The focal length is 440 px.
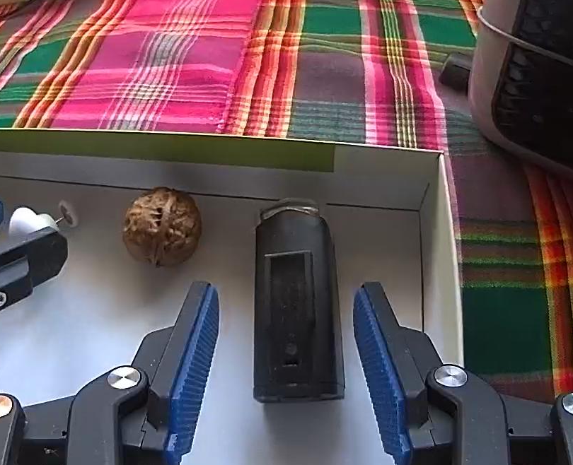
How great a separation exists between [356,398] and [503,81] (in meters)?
0.130

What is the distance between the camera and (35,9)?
29.2cm

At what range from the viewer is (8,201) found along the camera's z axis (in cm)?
18.0

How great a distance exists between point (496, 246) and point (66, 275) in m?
0.171

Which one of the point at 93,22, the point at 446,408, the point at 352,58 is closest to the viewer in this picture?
the point at 446,408

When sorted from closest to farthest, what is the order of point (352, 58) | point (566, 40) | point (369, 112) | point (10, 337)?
point (566, 40) < point (10, 337) < point (369, 112) < point (352, 58)

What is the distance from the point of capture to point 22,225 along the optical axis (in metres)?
0.145

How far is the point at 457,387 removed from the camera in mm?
78

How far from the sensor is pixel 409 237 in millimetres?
161

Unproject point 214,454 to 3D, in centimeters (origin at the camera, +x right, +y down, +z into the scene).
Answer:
(-2.2, 7.1, 12.5)

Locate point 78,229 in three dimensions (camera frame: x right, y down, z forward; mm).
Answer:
(-88, 0, 170)

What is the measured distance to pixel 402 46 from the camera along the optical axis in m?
0.232

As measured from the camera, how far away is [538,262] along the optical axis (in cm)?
15.4

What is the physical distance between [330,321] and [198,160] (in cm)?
7.6

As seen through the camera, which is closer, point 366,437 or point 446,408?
point 446,408

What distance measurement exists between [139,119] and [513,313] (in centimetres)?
19.0

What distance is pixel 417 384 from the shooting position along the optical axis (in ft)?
0.259

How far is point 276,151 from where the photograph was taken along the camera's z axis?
5.88 inches

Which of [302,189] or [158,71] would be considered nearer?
[302,189]

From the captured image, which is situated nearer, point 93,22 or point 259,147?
point 259,147

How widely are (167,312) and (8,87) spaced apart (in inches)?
7.85

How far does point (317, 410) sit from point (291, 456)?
17 mm

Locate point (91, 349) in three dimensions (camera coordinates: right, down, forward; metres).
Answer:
(-0.070, 0.044, 0.144)
